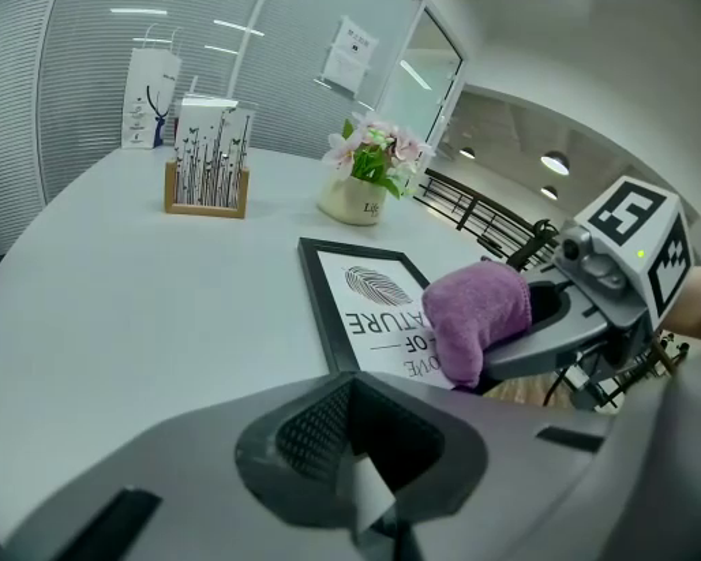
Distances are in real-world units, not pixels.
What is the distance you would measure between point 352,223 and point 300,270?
18.0cm

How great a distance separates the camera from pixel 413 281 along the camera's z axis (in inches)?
9.74

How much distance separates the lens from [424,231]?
1.633 ft

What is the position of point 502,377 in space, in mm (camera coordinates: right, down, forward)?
(112, 73, 125)

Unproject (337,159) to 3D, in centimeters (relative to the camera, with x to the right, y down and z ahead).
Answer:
(-1.9, -17.8, 27.2)

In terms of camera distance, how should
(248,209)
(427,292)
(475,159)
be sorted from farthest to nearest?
(475,159) → (248,209) → (427,292)

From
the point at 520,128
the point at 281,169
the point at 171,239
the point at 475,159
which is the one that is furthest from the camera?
the point at 475,159

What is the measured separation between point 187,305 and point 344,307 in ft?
0.392

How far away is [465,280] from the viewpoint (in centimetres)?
13.0

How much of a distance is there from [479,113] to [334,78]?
4.493 meters

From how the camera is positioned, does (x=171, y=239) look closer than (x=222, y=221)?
Yes

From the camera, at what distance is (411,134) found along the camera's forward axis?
0.920ft

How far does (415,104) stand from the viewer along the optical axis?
1640mm

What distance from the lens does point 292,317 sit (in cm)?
15.3

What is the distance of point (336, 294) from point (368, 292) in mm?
36

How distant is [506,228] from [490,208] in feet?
1.046

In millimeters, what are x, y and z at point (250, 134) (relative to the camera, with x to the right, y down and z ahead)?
(-125, -179, 204)

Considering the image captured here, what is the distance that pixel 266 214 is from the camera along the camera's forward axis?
273 millimetres

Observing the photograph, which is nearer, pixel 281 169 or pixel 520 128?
pixel 281 169

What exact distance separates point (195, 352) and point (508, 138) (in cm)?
562.8

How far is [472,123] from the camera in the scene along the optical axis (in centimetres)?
358.2

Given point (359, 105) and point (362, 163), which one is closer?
point (362, 163)

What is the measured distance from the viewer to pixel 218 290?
5.73 inches
